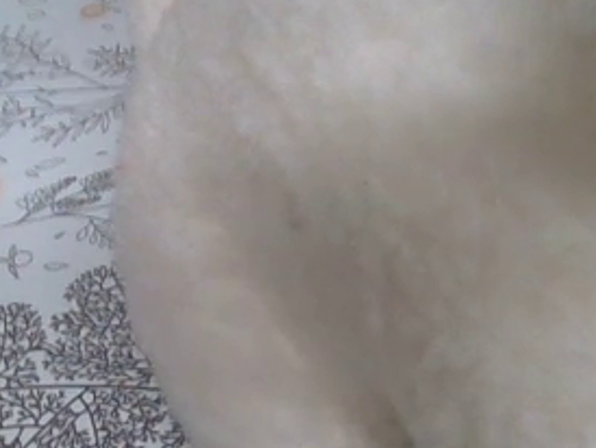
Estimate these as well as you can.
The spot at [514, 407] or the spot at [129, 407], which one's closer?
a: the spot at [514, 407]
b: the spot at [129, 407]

a

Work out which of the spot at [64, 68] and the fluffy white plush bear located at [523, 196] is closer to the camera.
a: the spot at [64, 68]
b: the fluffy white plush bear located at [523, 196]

b

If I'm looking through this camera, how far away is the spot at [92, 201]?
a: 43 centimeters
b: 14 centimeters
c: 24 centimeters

c

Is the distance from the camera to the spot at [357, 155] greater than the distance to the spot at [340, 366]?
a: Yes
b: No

b

